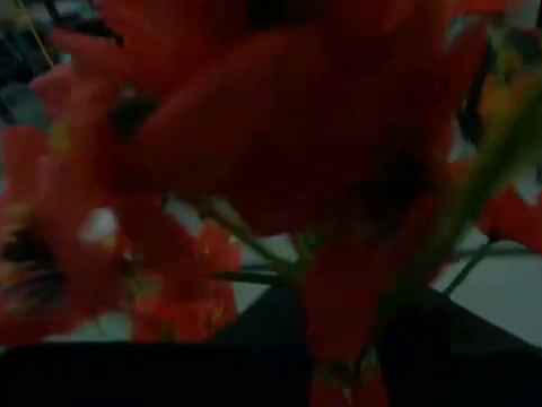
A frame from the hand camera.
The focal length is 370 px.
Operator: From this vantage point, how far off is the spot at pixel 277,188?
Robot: Its depth is about 80 millimetres.
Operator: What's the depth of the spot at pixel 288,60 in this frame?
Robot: Depth: 72 millimetres.
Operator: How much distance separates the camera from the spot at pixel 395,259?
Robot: Estimated at 73 millimetres.
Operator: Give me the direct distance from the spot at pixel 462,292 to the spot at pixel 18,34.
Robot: Just about 3939 millimetres.
